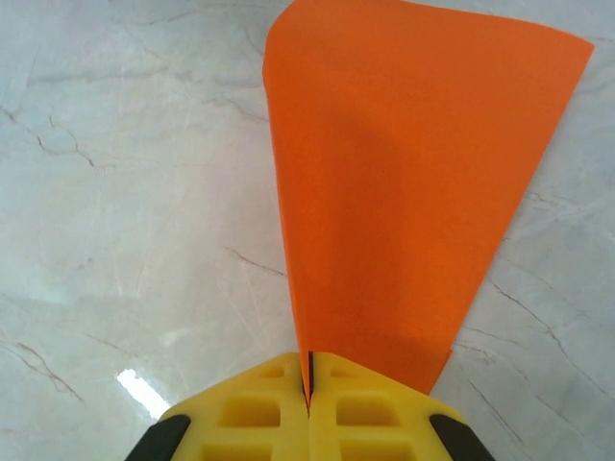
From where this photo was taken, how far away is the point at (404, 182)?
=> I'd say 11.3 centimeters.
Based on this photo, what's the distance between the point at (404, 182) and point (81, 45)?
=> roughly 15.3 centimeters
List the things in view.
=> A folded orange sheet, a yellow gripper with dark parts, and a pale veined surface.
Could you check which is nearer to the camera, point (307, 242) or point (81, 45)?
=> The closer one is point (307, 242).
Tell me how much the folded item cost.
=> I can't tell its cost from a photo.
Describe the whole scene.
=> A yellow gripper at the bottom of the view is at the narrow end of a folded orange piece that looks like paper. Behind it is a pale grey, marble-look surface with thin brown veins. A bright patch of reflected light shows at the lower left.
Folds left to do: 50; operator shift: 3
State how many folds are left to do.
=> There are 50 folds left to do.
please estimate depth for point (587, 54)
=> It's 11.6 centimeters away.
